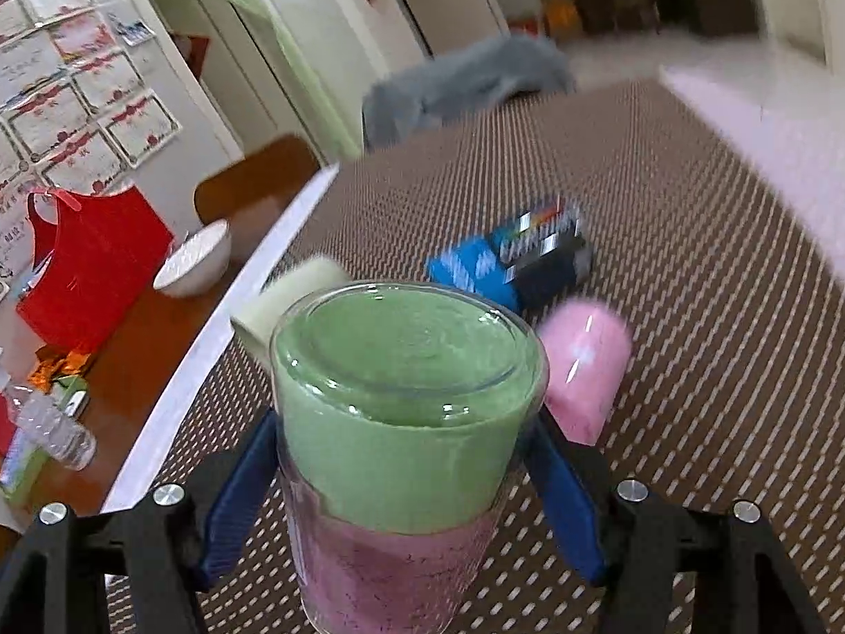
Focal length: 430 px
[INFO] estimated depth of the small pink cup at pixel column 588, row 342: 20.2 cm
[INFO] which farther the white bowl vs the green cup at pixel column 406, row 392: the white bowl
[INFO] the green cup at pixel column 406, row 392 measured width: 5.6 cm
